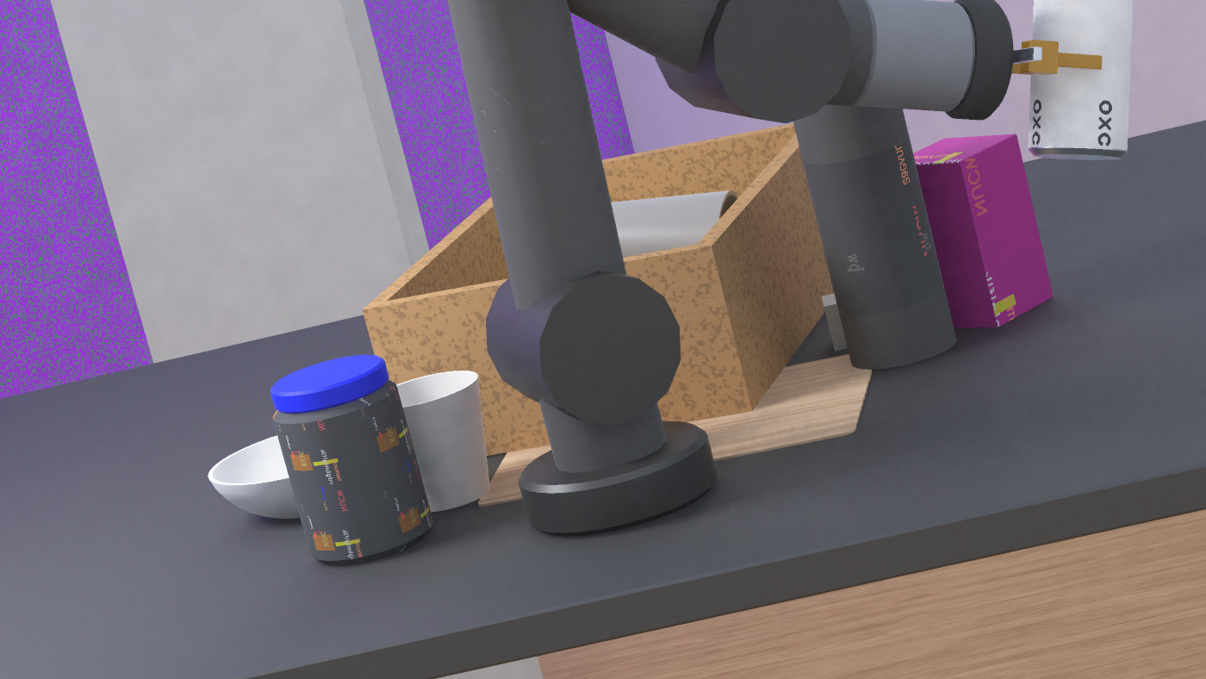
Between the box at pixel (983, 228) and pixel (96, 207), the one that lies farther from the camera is pixel (96, 207).
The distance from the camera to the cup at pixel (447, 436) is 252 centimetres.
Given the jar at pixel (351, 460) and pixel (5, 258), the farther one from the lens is pixel (5, 258).
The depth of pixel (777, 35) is 239 centimetres.
